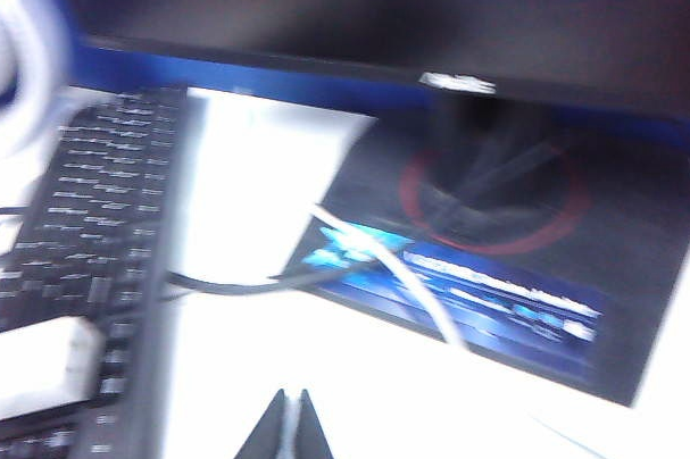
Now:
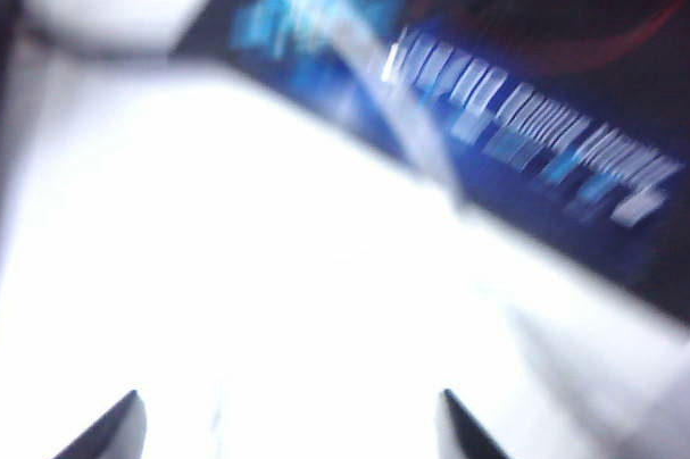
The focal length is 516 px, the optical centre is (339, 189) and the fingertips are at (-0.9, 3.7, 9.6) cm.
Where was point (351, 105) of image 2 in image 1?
[384, 301]
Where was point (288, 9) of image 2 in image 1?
[338, 247]
